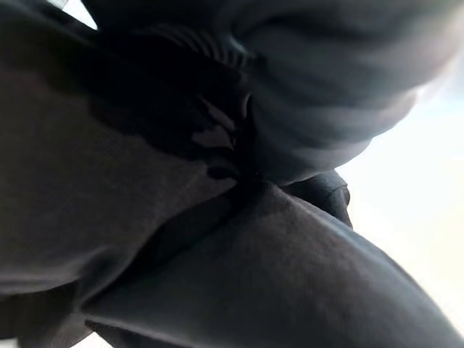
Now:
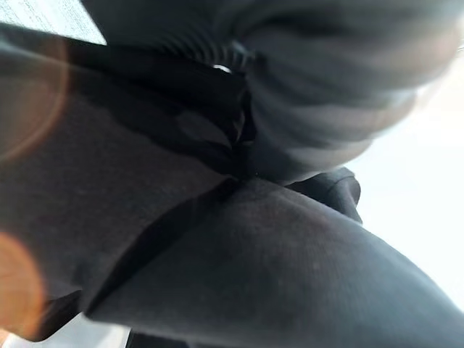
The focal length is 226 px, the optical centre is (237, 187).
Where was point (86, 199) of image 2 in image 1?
moved
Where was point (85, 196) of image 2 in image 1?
moved
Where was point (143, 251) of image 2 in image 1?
moved
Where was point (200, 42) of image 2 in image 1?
on the gripper
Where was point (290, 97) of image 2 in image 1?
on the gripper
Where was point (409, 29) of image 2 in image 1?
on the gripper
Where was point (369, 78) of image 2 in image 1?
on the gripper
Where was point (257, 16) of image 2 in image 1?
on the gripper
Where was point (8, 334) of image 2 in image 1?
out of view
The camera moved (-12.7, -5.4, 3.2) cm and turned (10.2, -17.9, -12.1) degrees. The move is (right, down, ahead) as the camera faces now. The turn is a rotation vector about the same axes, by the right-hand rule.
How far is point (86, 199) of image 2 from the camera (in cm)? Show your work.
Match in image 1: it moved, so can't triangulate
Estimated depth ≈ 7.9 cm
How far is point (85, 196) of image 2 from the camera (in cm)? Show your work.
Match in image 1: it moved, so can't triangulate
Estimated depth ≈ 7.9 cm
